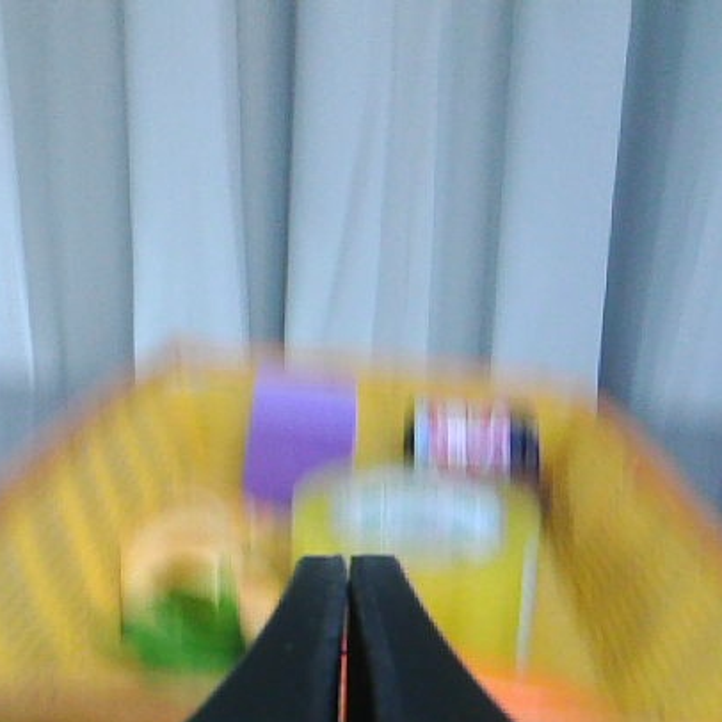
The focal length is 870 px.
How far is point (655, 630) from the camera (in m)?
0.341
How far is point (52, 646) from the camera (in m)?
0.330
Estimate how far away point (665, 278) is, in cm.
73.9
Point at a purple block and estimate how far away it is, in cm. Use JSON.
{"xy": [303, 422], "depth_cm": 47.7}
